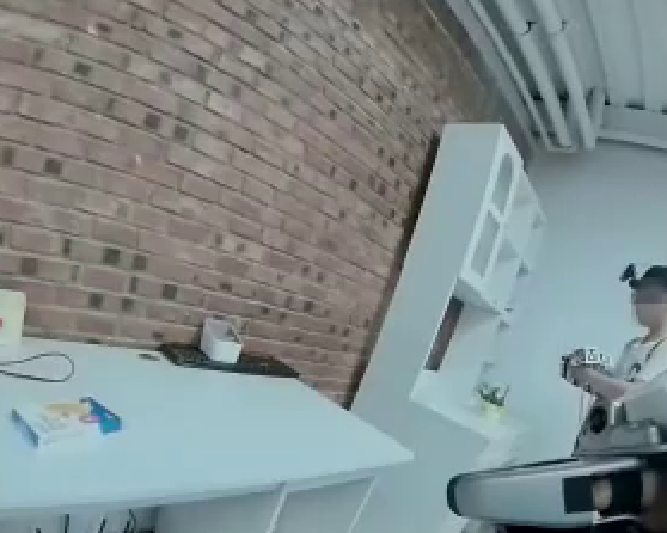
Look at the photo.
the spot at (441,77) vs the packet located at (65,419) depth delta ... 135.3cm
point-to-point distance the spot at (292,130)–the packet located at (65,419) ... 104.3cm
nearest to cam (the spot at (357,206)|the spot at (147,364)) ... the spot at (147,364)
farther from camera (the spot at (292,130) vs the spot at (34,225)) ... the spot at (292,130)
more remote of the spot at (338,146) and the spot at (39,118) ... the spot at (338,146)
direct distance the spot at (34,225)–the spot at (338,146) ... 97.8cm
